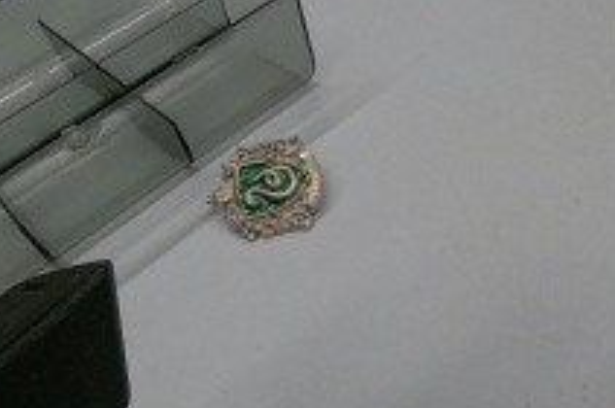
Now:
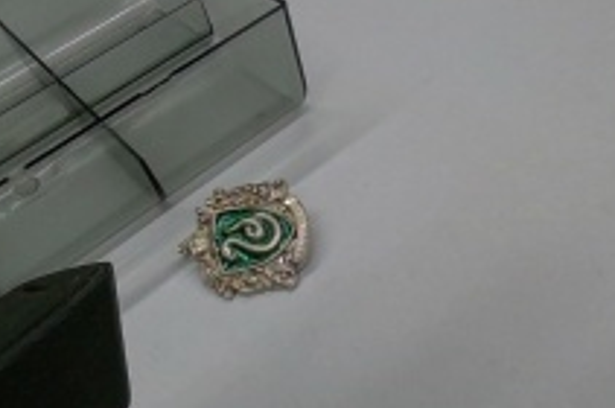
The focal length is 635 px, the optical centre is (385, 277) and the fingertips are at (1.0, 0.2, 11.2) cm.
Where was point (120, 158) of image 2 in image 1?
[152, 131]
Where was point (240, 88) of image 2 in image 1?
[255, 70]
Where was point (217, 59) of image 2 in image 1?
[233, 41]
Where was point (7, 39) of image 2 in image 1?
[48, 37]
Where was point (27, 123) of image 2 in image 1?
[66, 106]
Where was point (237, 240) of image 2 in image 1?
[258, 188]
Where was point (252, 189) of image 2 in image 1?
[270, 146]
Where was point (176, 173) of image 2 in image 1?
[201, 140]
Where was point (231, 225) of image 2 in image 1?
[253, 176]
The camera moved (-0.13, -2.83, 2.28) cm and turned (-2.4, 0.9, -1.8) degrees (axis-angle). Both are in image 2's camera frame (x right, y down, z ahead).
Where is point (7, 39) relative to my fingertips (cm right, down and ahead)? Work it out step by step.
In image 1: (48, 37)
Lens distortion: small
With the camera's turn undone = (48, 37) rotated by (2.4, -0.9, 1.8) degrees = (37, -7)
Shift in y = -7 - 39 = -46 px
Pixels from centre = -7 - 277 = -284 px
Depth = (focal length × move down - pixels from centre × move ahead) / shift = (635 × (-2.83) - (-284) × 2.28) / (-46) = (-1797.05 - (-647.52)) / (-46) = -1149.53 / (-46) = 25.0 cm
Right of the camera ≈ -15.1 cm
Down from the camera ≈ -9.5 cm
Offset = (right, down, depth) - fingertips = (-15.1, -9.5, 25.0) - (1.0, 0.2, 11.2) = (-16.1, -9.7, 13.8) cm
Between the fingers? no
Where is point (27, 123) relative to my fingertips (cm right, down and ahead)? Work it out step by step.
In image 1: (66, 106)
Lens distortion: small
With the camera's turn undone = (66, 106) rotated by (2.4, -0.9, 1.8) degrees = (55, 65)
Shift in y = 65 - 123 = -58 px
Pixels from centre = 65 - 277 = -212 px
Depth = (focal length × move down - pixels from centre × move ahead) / shift = (635 × (-2.83) - (-212) × 2.28) / (-58) = (-1797.05 - (-483.36)) / (-58) = -1313.69 / (-58) = 22.6 cm
Right of the camera ≈ -12.9 cm
Down from the camera ≈ -5.6 cm
Offset = (right, down, depth) - fingertips = (-12.9, -5.6, 22.6) - (1.0, 0.2, 11.2) = (-13.9, -5.8, 11.4) cm
Between the fingers? no
